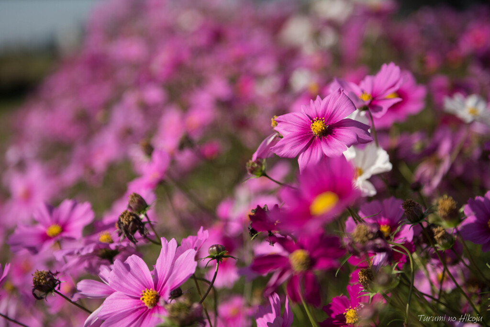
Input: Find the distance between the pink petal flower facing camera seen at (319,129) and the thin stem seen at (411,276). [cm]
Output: Approximately 12.3 centimetres
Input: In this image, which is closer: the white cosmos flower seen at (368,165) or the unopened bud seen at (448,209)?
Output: The unopened bud
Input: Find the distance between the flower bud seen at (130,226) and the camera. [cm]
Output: Approximately 37.5 centimetres
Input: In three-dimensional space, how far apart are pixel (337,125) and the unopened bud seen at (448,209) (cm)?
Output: Approximately 10.0 centimetres
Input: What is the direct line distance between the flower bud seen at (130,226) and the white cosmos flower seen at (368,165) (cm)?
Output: Approximately 21.1 centimetres
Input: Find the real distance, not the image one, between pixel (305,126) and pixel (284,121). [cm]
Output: Approximately 1.7 centimetres
